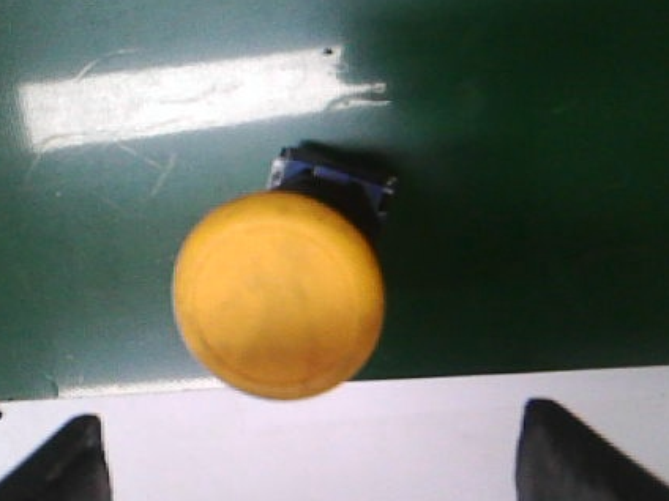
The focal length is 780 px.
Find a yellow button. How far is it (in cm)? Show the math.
Position in the image: (276, 278)
Edge pixels: (174, 294), (382, 294)
Span in the image = 382 - 174 = 208 px
Real span: about 4.0 cm
Distance = focal length * real span / span in the image = 780 * 4.0 / 208 = 15.0 cm
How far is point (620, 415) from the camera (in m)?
0.28
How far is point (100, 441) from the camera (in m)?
0.11
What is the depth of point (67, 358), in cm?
22.9
